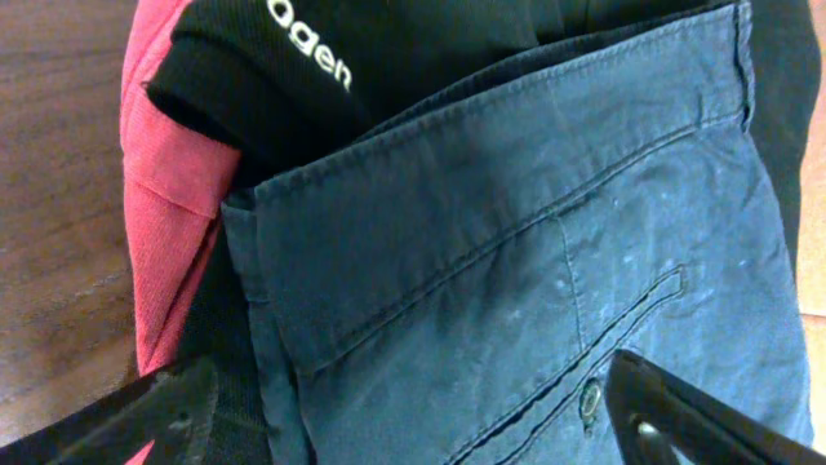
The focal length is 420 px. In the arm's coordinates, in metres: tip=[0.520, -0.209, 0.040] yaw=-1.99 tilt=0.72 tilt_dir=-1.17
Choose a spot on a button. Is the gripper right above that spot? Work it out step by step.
Button: at (591, 392)
Where the gripper would land: (379, 370)
Gap right in the picture ≈ 0.091 m
Gap up in the picture ≈ -0.020 m
Picture right, in the arm's axes = (cos(yaw), sin(yaw)) = (cos(-1.99), sin(-1.99)) = (-0.407, -0.913)
Picture up, in the arm's axes = (-sin(yaw), cos(yaw)) = (0.913, -0.407)
Move = gap right × picture right + gap up × picture up = 0.091 × (-0.407, -0.913) + (-0.020) × (0.913, -0.407) = (-0.055, -0.075) m
Target = tip + move = (0.520, -0.209) + (-0.055, -0.075) = (0.465, -0.284) m
Length of the move = √((-0.055)² + (-0.075)²) = 0.093 m
Lined up (within 0.02 m)? 0.093 ≥ 0.02, so no
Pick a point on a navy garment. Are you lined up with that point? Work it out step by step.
Navy garment: at (537, 230)
Where the gripper would land: (379, 370)
Gap right in the picture ≈ 0.056 m
Gap up in the picture ≈ 0.038 m
Picture right, in the arm's axes = (cos(yaw), sin(yaw)) = (cos(-1.99), sin(-1.99)) = (-0.407, -0.913)
Picture up, in the arm's axes = (-sin(yaw), cos(yaw)) = (0.913, -0.407)
Move = gap right × picture right + gap up × picture up = 0.056 × (-0.407, -0.913) + 0.038 × (0.913, -0.407) = (0.012, -0.067) m
Target = tip + move = (0.520, -0.209) + (0.012, -0.067) = (0.532, -0.276) m
Length of the move = √(0.012² + (-0.067)²) = 0.068 m
Lined up (within 0.02 m)? 0.068 ≥ 0.02, so no
